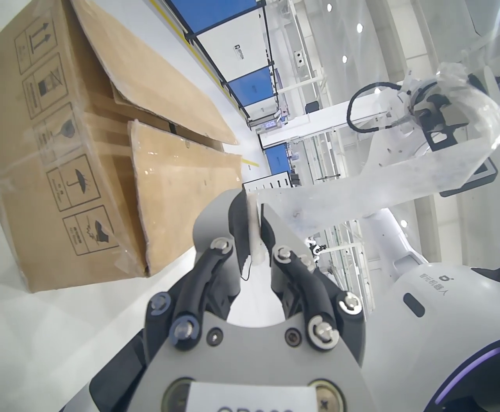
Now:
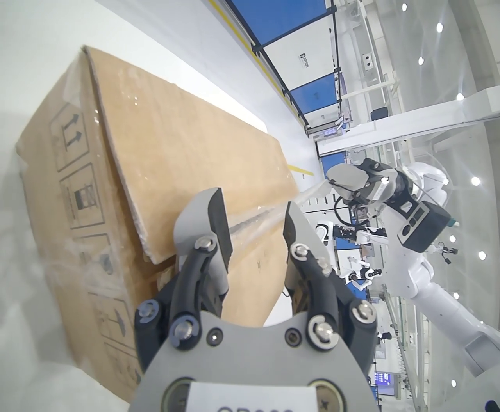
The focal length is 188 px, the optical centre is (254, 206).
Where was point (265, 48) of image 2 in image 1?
[198, 37]
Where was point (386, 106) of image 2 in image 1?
[317, 100]
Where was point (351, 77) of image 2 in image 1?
[285, 73]
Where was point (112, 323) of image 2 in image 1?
[72, 187]
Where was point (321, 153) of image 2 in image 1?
[264, 146]
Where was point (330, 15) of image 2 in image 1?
[260, 9]
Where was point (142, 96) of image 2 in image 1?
[94, 17]
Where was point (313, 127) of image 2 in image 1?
[254, 120]
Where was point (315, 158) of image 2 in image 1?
[259, 150]
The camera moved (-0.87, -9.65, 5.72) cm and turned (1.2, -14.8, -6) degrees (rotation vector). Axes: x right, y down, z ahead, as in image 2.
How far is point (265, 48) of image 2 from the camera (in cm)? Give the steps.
In image 1: (198, 37)
Lens distortion: too large to triangulate
Estimated depth ≈ 257.6 cm
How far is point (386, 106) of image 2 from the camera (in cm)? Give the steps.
In image 1: (317, 100)
Lens distortion: small
Corrected for the turn = (317, 100) rotated by (-1.2, 14.8, 6) degrees = (389, 101)
Disparity in y = 101 − 106 = -5 px, too small to triangulate
Estimated depth ≈ 583.7 cm
